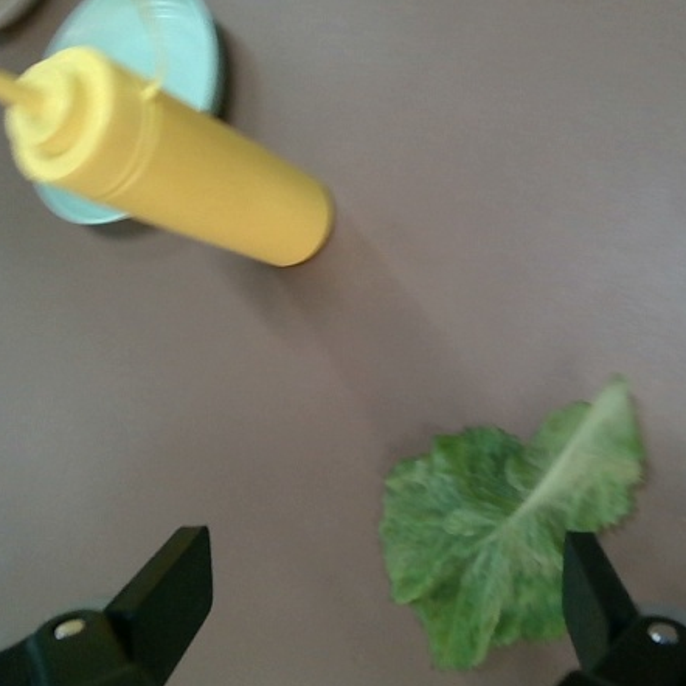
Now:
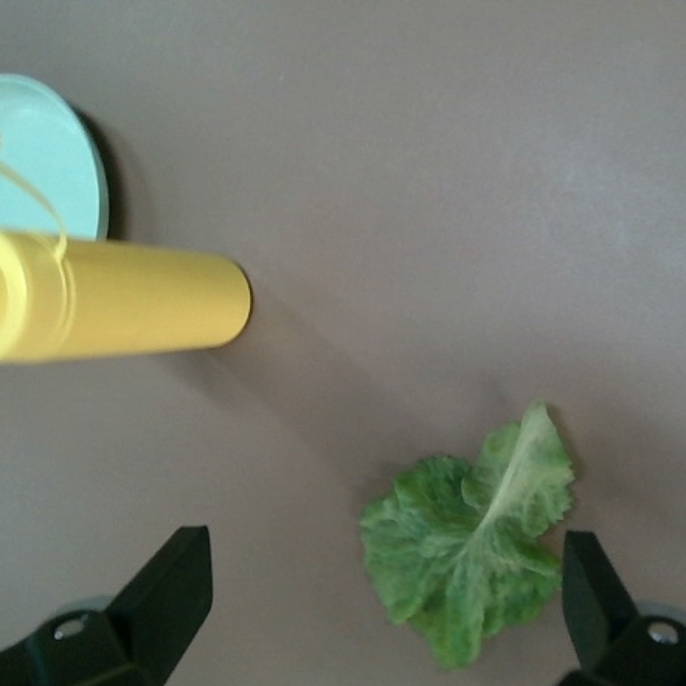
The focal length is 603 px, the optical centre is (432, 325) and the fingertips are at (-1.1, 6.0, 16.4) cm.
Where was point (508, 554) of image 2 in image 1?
[544, 550]
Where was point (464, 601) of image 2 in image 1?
[481, 594]
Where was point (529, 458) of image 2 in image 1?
[593, 441]
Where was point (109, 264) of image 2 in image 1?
[196, 128]
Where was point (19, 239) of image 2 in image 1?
[114, 70]
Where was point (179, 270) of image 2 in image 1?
[264, 164]
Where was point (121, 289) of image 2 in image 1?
[201, 156]
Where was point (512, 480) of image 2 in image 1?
[568, 464]
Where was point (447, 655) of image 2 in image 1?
[447, 653]
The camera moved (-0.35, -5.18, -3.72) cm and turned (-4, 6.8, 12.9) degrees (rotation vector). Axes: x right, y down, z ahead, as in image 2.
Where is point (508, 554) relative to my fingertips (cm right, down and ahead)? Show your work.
Match in image 1: (544, 550)
Lens distortion: small
Corrected for the turn = (544, 550) rotated by (4, -6.8, -12.9) degrees = (511, 478)
Disparity in y = 478 - 554 = -76 px
Pixels from centre = 478 - 325 = 153 px
Depth = (focal length * move down - pixels from centre * move ahead) / disparity = (603 * (-5.18) - 153 * (-3.72)) / (-76) = (-3123.54 - (-569.16)) / (-76) = -2554.38 / (-76) = 33.6 cm
Right of the camera ~ 4.3 cm
Down from the camera ~ 12.9 cm
Offset = (right, down, depth) - fingertips = (4.3, 12.9, 33.6) - (-1.1, 6.0, 16.4) = (5.4, 6.9, 17.2) cm
Would closing now pinch that exact spot? no
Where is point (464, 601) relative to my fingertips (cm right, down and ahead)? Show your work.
Match in image 1: (481, 594)
Lens distortion: small
Corrected for the turn = (481, 594) rotated by (4, -6.8, -12.9) degrees = (462, 534)
Disparity in y = 534 - 601 = -67 px
Pixels from centre = 534 - 325 = 209 px
Depth = (focal length * move down - pixels from centre * move ahead) / disparity = (603 * (-5.18) - 209 * (-3.72)) / (-67) = (-3123.54 - (-777.48)) / (-67) = -2346.06 / (-67) = 35.0 cm
Right of the camera = (x - centre x) * depth / focal length = (464 - 432) * 35.0 / 603 = 1.9 cm
Down from the camera = (y - centre y) * depth / focal length = (601 - 325) * 35.0 / 603 = 16.0 cm
Offset = (right, down, depth) - fingertips = (1.9, 16.0, 35.0) - (-1.1, 6.0, 16.4) = (3.0, 10.0, 18.6) cm
Would closing now pinch that exact spot? no
